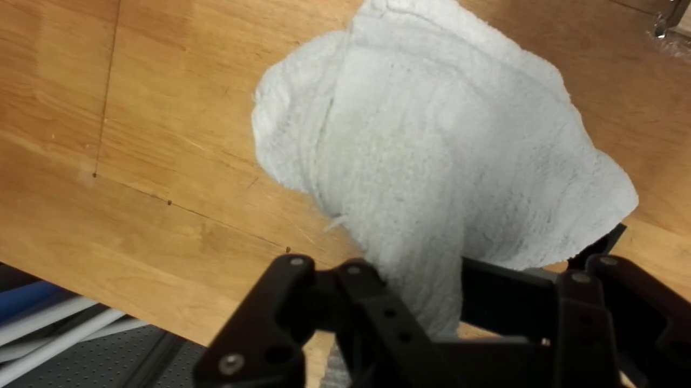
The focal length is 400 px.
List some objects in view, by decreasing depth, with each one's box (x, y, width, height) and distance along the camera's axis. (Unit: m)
blue tube: [0, 281, 62, 43]; 0.997 m
white plastic tube: [0, 318, 148, 45]; 0.776 m
white plastic tube: [0, 309, 124, 78]; 0.773 m
white plastic tube: [0, 296, 96, 51]; 0.703 m

